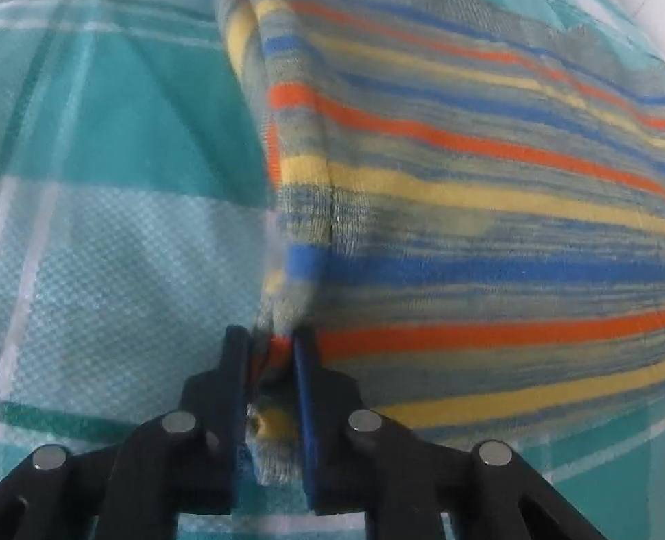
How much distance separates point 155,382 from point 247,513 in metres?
0.04

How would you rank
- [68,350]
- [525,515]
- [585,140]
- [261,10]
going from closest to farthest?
[525,515]
[68,350]
[261,10]
[585,140]

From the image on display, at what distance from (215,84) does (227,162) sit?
0.119ft

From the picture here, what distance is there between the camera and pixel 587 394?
14.0cm

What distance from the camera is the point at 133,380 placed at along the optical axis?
0.326 feet

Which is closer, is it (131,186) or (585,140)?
(131,186)

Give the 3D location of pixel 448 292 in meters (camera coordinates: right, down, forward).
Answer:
(0.038, 0.008, 0.134)

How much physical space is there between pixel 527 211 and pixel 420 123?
5.7cm

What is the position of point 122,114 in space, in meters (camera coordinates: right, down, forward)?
(-0.072, -0.054, 0.127)

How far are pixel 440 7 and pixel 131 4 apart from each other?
0.17 m

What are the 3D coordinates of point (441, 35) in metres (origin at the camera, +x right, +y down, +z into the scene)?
(0.064, -0.124, 0.200)

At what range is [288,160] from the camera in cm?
11.5

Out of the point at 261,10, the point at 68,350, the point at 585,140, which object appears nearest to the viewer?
the point at 68,350

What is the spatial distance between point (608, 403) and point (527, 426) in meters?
0.05

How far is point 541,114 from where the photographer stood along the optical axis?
193 mm

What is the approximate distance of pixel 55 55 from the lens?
0.12 meters

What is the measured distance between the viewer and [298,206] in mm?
113

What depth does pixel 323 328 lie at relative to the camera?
11.8cm

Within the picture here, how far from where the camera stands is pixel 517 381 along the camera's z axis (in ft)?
0.43

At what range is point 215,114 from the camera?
14.0 centimetres

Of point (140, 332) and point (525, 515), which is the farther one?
point (140, 332)

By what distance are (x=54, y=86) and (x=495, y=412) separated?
0.631 feet

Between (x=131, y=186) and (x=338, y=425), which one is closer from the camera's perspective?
(x=338, y=425)
